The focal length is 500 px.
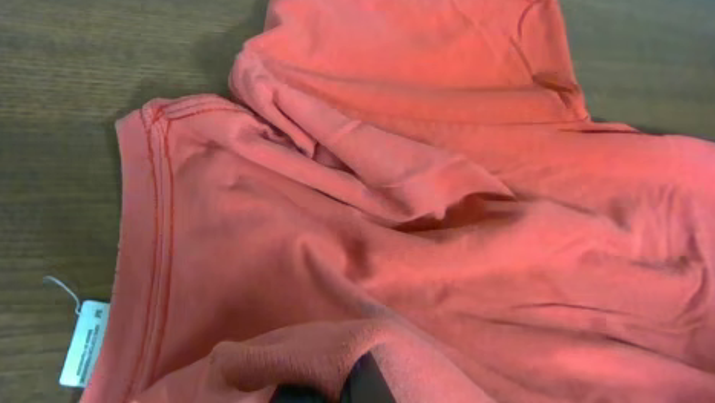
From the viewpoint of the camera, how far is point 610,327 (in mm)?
276

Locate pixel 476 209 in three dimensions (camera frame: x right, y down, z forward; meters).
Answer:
(0.061, 0.004, 0.259)

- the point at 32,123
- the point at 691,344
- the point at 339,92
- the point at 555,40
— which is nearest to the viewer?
the point at 32,123

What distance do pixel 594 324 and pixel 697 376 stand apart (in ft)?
0.23

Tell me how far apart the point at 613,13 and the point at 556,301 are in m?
0.24

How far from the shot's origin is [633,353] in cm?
27.2

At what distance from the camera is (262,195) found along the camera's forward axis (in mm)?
225

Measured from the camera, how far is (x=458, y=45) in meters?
0.30

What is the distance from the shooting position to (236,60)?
0.760ft

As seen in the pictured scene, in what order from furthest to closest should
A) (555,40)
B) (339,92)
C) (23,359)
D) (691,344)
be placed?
1. (555,40)
2. (691,344)
3. (339,92)
4. (23,359)

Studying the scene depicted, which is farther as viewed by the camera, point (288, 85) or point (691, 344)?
point (691, 344)

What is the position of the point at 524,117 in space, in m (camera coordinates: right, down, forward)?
(0.099, -0.050, 0.298)

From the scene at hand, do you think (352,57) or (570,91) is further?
(570,91)

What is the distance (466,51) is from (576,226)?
120mm

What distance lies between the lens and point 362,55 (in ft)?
0.89

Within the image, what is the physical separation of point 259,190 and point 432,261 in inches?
3.45

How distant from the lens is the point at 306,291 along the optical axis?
217 millimetres

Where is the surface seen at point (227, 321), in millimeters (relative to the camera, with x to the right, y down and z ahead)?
(-54, 49, 205)

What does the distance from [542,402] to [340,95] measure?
181 millimetres

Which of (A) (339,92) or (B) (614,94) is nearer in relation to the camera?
(A) (339,92)

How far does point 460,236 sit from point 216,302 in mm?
118

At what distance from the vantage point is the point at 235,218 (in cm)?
21.7

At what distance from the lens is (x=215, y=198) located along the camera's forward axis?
217mm
